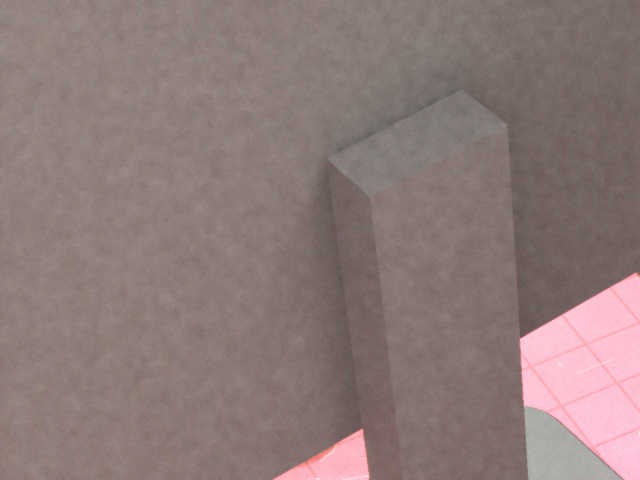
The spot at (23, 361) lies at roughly 668 millimetres from the camera.
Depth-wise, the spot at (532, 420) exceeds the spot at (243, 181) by 285 millimetres.
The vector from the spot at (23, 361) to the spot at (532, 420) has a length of 356 millimetres.
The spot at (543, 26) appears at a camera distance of 723 millimetres.
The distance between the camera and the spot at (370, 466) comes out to 792 millimetres.
